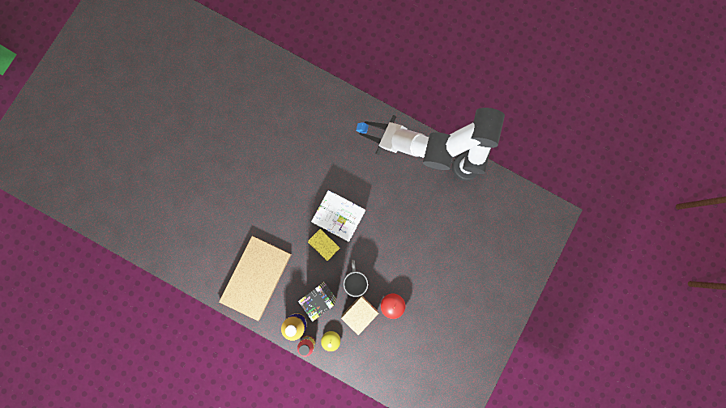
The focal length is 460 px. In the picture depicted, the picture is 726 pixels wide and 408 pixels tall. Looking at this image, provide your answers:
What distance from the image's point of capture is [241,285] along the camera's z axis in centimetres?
143.7

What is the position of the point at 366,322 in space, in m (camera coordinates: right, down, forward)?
(0.011, 0.352, 1.379)

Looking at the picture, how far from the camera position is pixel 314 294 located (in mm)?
1268

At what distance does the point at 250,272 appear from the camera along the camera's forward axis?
1442 mm

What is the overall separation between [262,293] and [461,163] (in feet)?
2.431

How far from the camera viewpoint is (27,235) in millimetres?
2217

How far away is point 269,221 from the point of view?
1.489 meters

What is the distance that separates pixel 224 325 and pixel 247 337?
123mm

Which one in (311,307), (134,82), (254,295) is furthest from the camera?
(134,82)

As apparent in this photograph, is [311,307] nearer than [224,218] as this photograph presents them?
Yes

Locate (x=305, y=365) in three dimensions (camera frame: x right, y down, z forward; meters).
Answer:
(-0.268, 0.758, 2.180)

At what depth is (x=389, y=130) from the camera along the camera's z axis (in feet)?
4.173

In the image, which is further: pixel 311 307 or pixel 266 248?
pixel 266 248

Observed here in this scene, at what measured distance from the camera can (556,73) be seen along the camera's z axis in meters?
2.371

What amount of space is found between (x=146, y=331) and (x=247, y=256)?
3.533 ft

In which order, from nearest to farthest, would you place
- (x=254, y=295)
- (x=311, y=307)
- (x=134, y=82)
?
(x=311, y=307), (x=254, y=295), (x=134, y=82)

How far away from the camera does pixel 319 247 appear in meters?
1.457

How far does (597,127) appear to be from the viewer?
2.344m

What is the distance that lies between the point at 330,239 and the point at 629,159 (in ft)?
5.595

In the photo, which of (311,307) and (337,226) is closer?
(311,307)

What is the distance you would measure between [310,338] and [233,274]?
12.15 inches

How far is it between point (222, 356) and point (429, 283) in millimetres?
1205

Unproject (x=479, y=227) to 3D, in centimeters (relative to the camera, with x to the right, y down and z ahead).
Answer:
(37.6, 7.5, 150.2)
